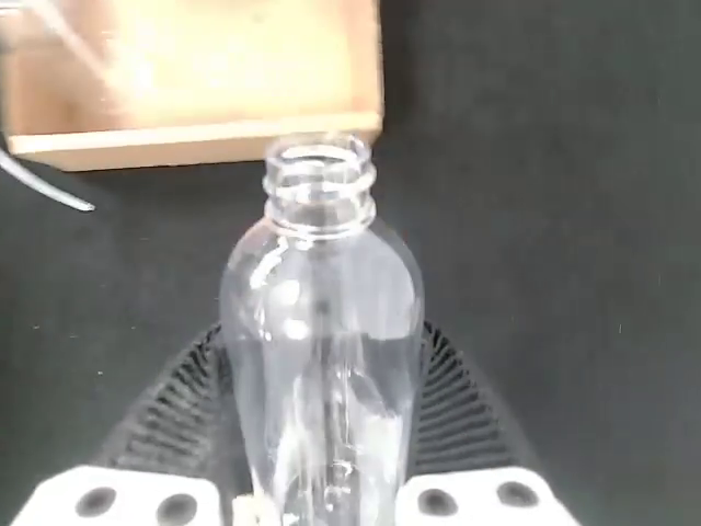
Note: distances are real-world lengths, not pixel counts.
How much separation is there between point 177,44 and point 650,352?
30.2cm

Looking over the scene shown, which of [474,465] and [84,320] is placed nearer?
[474,465]

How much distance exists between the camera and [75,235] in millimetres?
251

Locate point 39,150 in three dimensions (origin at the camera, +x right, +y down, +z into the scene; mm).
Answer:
(-122, -43, 200)

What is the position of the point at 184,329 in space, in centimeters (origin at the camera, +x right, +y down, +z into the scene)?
(-8.2, 3.7, 25.8)

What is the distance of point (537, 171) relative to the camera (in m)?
0.271

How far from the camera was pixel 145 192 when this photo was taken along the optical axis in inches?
9.93

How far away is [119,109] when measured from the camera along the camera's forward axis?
0.251 meters

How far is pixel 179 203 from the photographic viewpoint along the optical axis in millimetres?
253

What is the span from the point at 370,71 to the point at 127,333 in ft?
0.578

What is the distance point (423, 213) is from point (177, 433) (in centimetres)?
20.1

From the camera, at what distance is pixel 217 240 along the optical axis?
256 millimetres

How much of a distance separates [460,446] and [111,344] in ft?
0.718

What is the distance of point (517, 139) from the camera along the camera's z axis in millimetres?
269

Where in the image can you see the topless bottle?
(320, 330)

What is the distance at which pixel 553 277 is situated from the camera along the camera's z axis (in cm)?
27.5

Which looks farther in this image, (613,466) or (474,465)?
(613,466)
